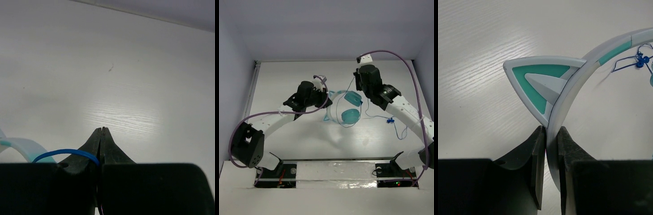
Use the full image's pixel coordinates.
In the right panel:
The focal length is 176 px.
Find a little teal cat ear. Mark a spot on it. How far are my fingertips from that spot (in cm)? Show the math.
Where the fingertips would meet: pixel (551, 129), depth ≈ 14.9 cm
Little teal cat ear: pixel (535, 84), depth ≈ 11.3 cm
Ahead = object depth − fingertip depth = 11.3 − 14.9 = -3.6 cm
Right of the fingertips ≈ -0.9 cm
Down from the fingertips ≈ -3.3 cm
Straight-line distance = √(ahead² + right² + down²) = √((-3.6)² + (-0.9)² + (-3.3)²) = 5.0 cm
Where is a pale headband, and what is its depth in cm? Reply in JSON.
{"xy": [572, 89], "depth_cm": 11.3}
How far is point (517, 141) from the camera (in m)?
0.276
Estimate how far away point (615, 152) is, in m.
0.366
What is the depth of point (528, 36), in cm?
30.5
